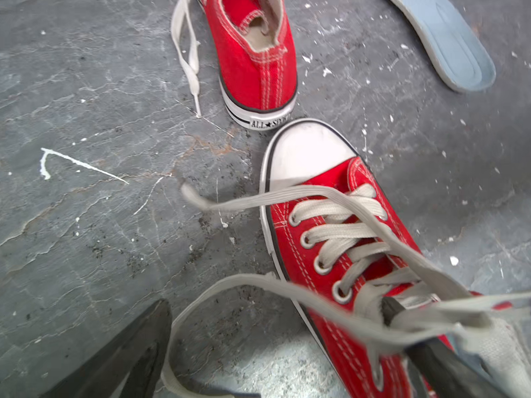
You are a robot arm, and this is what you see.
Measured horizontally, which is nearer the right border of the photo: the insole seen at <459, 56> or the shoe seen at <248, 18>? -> the insole
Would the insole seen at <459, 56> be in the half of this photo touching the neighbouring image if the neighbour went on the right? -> yes
